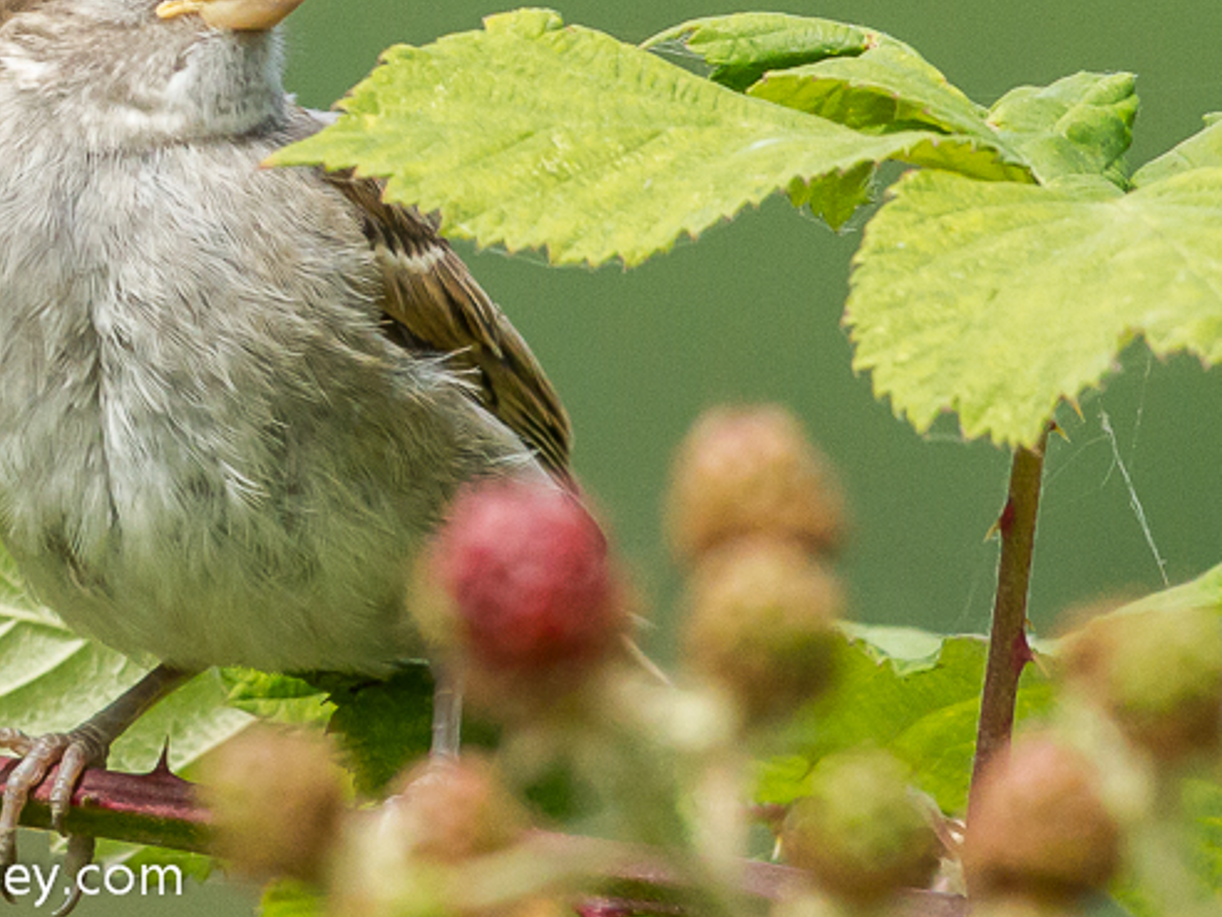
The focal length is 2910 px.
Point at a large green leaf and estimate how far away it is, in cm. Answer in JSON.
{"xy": [597, 145], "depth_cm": 30.1}
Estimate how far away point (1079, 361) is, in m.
0.270
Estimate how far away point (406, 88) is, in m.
0.309
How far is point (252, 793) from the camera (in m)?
0.249
